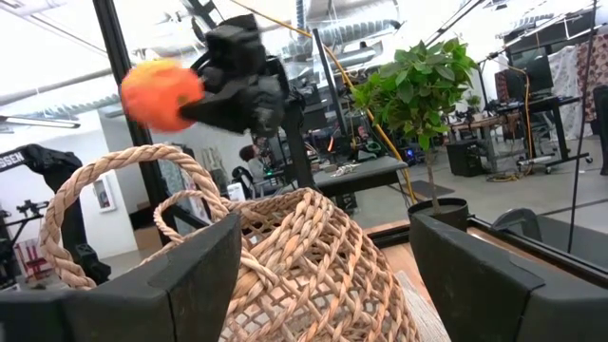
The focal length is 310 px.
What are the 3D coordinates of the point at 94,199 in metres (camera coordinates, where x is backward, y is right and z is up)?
(-5.218, -3.547, -0.440)

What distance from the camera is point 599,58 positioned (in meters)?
4.404

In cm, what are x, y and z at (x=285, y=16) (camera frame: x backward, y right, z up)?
(-424.4, -22.8, 217.2)

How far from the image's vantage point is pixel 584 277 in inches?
17.05

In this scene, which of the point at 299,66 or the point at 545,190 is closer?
the point at 545,190

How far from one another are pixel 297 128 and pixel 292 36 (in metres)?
4.683

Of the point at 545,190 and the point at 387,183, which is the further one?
the point at 545,190

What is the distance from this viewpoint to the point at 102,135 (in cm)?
514.3

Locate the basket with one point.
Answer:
(304, 256)

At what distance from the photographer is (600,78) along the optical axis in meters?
4.424

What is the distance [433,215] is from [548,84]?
480.8cm

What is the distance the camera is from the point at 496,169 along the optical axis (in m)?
4.748

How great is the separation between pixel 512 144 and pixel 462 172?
0.839 m

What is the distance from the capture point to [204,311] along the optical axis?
0.074 m

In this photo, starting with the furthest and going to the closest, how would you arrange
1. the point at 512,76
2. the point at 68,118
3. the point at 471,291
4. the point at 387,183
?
the point at 68,118 > the point at 512,76 > the point at 387,183 > the point at 471,291

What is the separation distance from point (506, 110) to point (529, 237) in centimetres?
480.9

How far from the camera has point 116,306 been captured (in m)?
0.045

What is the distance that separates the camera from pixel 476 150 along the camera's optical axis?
5.013m
